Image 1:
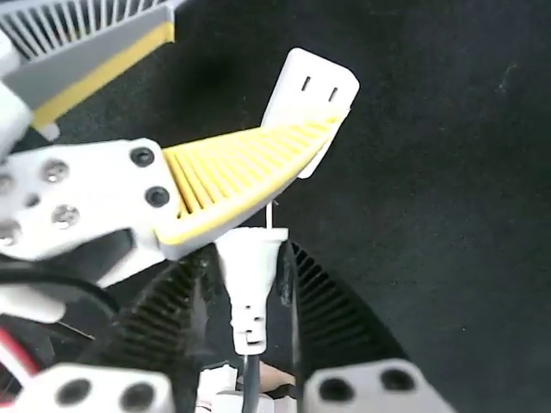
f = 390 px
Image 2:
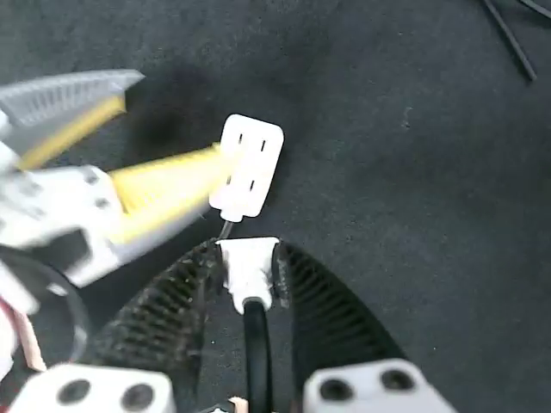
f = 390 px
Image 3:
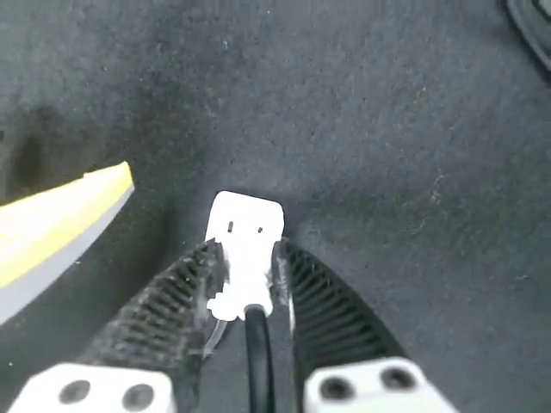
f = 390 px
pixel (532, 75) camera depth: 15.1 centimeters
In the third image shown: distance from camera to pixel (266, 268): 13.5 centimeters
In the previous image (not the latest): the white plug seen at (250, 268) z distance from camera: 13.3 centimeters
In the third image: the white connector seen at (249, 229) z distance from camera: 15.4 centimeters
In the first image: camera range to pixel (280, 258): 13.0 centimeters
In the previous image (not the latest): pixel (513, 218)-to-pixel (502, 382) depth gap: 4.3 centimeters
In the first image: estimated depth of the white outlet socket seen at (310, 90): 15.9 centimeters
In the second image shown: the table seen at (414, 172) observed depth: 21.8 centimeters
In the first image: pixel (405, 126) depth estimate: 18.5 centimeters
